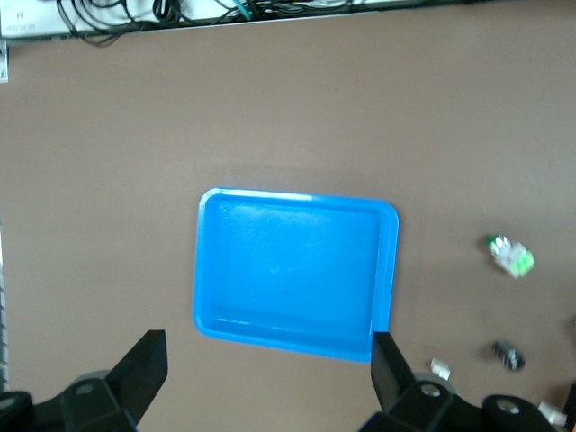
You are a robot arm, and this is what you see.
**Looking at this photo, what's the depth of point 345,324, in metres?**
Approx. 0.59 m

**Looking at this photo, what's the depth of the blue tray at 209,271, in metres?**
Approx. 0.62 m

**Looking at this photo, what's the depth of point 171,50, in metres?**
Approx. 0.62 m

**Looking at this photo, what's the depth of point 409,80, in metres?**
Approx. 0.55 m

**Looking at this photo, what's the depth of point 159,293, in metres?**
Approx. 0.65 m

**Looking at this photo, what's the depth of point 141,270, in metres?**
Approx. 0.66 m

